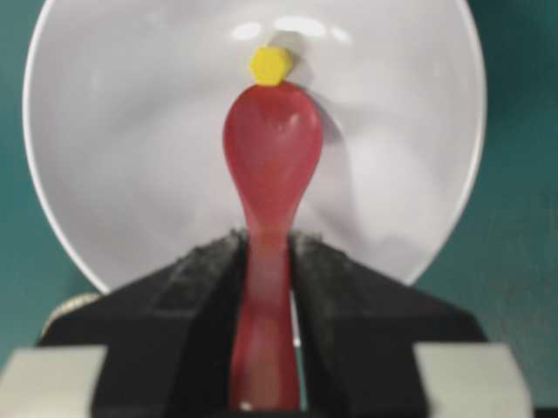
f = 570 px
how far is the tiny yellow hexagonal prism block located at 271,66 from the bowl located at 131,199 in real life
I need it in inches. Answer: 2.8 in.
